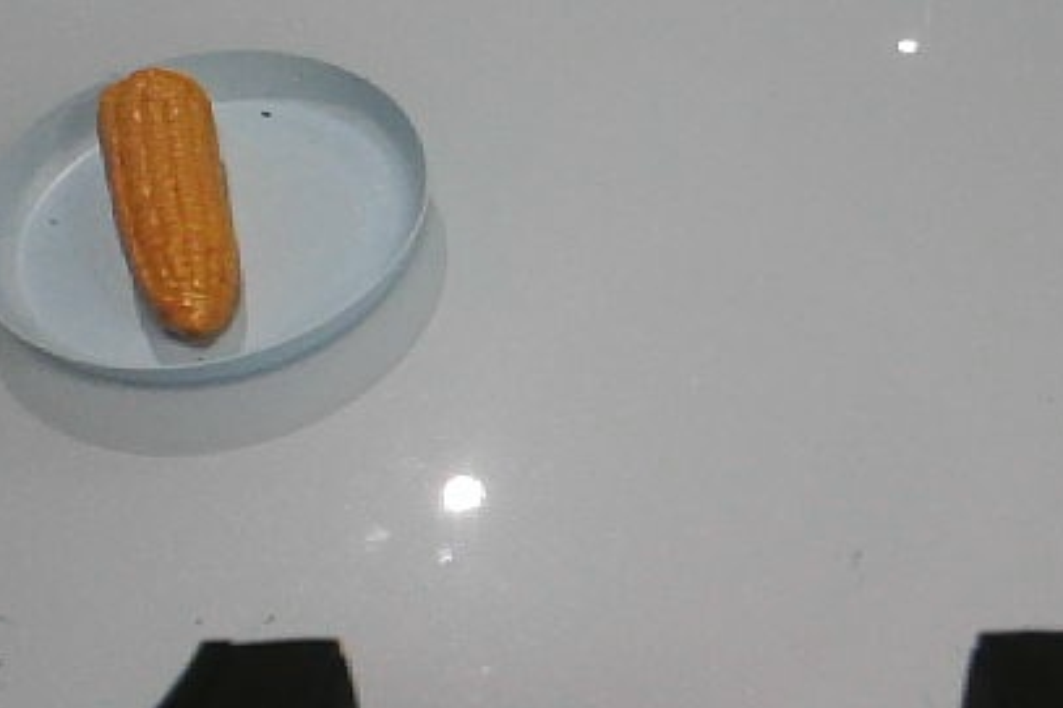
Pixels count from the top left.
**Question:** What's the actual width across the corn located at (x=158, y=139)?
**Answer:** I'd say 0.041 m.

